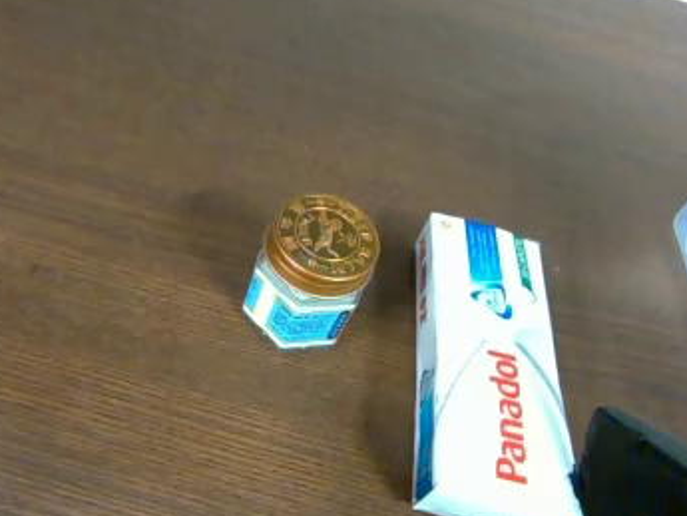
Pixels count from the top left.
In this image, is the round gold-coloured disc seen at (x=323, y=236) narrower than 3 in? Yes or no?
yes
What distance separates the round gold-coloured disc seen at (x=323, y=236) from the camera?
22.5 cm.
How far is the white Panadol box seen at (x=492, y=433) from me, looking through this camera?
I'd say 21.6 cm.
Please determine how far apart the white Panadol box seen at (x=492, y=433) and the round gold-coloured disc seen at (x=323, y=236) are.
The distance is about 8.7 cm.
